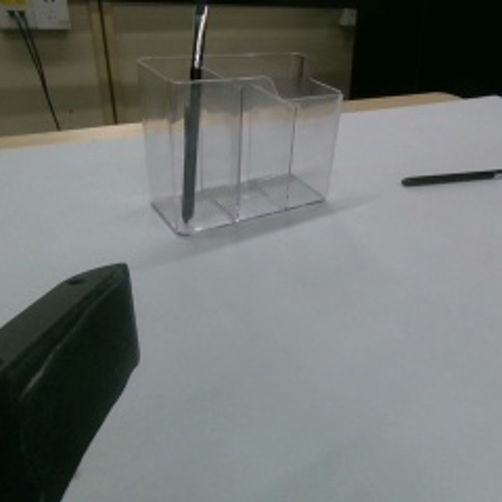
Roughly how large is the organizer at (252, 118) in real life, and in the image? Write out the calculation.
Physical span ≈ 13.3 cm
Edges: (145, 146), (335, 139)
Span in the image = √((335 - 145)² + (146 - 139)²) = 190 px
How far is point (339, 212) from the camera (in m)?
0.352
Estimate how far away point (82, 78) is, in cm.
132.7
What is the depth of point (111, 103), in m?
1.415
